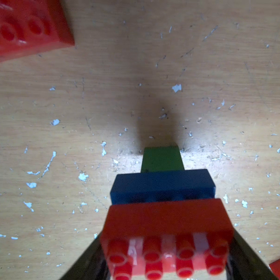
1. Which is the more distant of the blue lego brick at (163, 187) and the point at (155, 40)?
the point at (155, 40)
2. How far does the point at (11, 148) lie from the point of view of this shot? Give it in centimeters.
around 15.2 centimeters
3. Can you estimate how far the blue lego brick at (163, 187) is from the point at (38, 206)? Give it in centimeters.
around 15.1 centimeters
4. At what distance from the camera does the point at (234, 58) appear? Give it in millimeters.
around 107 millimeters
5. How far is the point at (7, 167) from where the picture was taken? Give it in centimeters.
around 16.0 centimeters
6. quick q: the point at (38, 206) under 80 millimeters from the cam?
no
